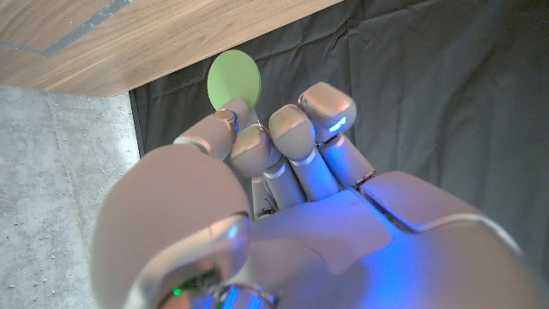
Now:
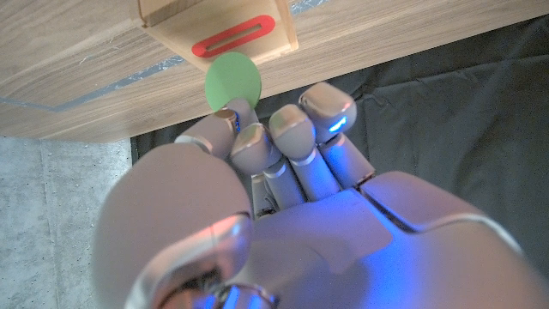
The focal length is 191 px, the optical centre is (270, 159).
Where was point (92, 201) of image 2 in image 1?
[100, 150]
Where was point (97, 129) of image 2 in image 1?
[92, 79]
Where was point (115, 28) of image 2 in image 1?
out of view
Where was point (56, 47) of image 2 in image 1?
out of view
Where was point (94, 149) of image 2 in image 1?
[97, 103]
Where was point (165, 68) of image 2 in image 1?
[130, 0]
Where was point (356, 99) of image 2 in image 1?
[340, 36]
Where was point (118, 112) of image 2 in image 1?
[105, 57]
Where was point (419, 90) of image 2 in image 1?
[409, 19]
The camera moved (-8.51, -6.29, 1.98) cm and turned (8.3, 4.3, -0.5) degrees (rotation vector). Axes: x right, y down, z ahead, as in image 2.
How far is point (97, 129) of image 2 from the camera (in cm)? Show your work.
In image 1: (92, 79)
Lens distortion: small, but non-square pixels can throw off triangulation
Estimated depth ≈ 52.3 cm
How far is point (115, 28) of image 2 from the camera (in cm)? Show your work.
In image 1: out of view, so can't triangulate
Estimated depth ≈ 22.6 cm
